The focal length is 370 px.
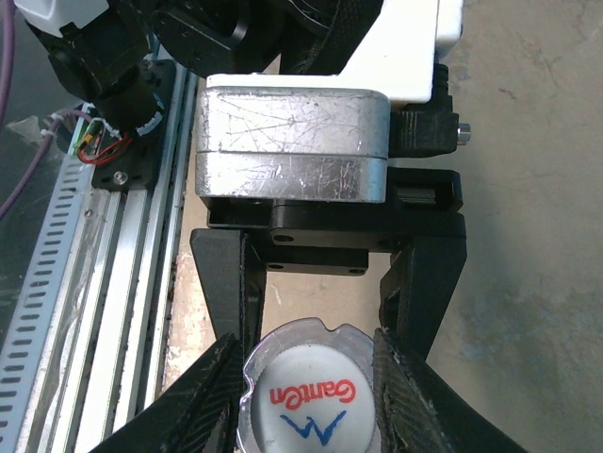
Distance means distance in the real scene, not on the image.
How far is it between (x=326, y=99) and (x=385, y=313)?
0.11m

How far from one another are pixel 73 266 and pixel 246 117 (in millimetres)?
367

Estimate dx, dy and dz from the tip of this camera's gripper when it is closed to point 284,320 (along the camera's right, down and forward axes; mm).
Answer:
(-17, 51, 228)

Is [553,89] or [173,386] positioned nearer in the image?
[173,386]

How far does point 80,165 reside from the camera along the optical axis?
16.70 inches

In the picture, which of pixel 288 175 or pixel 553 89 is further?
pixel 553 89

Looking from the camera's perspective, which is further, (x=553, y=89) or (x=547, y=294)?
(x=553, y=89)

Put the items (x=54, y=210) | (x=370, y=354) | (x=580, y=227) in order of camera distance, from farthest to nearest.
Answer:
(x=54, y=210) → (x=580, y=227) → (x=370, y=354)

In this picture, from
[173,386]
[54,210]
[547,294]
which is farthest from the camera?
[54,210]

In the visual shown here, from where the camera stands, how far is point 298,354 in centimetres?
10.1

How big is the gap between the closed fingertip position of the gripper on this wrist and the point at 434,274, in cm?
5.9

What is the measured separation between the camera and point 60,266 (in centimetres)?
36.7

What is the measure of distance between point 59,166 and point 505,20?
59.0 cm

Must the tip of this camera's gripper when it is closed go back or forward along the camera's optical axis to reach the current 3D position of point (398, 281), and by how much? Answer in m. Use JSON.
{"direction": "forward", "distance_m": 0.050}

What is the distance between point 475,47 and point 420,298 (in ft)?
1.48

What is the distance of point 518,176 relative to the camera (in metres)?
0.37

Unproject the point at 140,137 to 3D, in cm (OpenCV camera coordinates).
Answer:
(-18.6, -10.1, 42.6)

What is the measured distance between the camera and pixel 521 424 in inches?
10.80

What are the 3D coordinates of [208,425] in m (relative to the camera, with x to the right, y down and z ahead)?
(-0.018, 0.040, 0.072)

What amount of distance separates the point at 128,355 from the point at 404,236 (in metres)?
0.29

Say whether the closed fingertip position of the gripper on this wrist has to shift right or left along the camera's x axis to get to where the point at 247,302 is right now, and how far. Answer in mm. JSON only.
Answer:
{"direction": "left", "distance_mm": 21}

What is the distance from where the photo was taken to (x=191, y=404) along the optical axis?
0.204ft

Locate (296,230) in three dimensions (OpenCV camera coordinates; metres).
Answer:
(-0.002, 0.002, 0.132)

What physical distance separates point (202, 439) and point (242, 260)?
6.7cm

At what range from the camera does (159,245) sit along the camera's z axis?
376 millimetres

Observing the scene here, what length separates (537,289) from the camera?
319mm

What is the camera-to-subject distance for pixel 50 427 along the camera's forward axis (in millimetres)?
301
